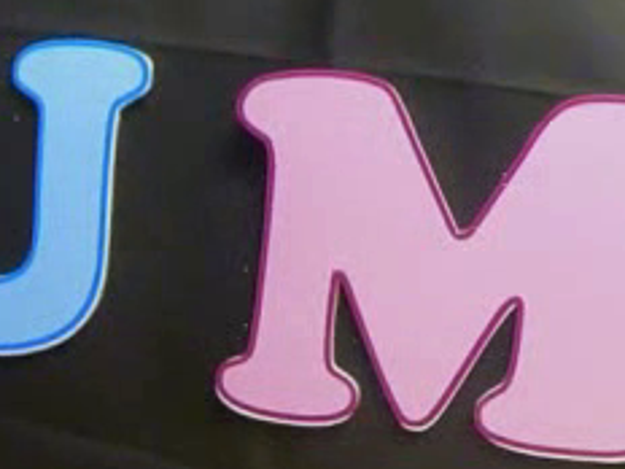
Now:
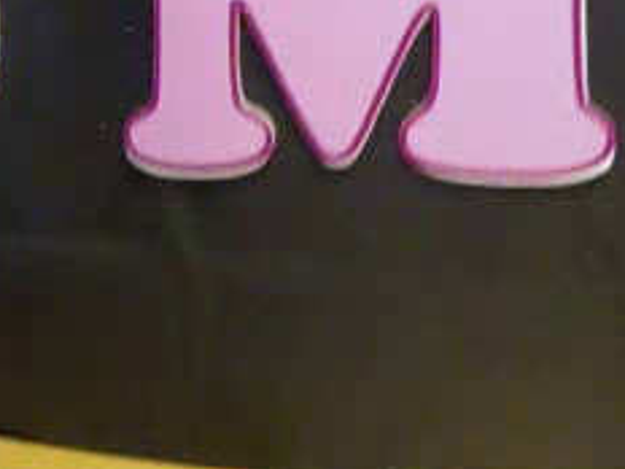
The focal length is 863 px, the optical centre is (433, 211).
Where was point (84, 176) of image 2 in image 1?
[176, 409]
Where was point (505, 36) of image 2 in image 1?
[581, 333]
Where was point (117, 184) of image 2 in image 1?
[206, 420]
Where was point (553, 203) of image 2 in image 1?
out of view
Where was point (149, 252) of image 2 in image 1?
out of view
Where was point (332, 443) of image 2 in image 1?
out of view
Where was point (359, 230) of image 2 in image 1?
out of view
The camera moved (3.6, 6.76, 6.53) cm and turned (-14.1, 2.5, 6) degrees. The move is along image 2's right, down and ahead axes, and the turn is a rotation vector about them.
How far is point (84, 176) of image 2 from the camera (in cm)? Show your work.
In image 1: (176, 409)
Lens distortion: too large to triangulate
Depth ≈ 62.9 cm
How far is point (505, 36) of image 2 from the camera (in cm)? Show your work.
In image 1: (581, 333)
Lens distortion: too large to triangulate
Depth ≈ 59.3 cm
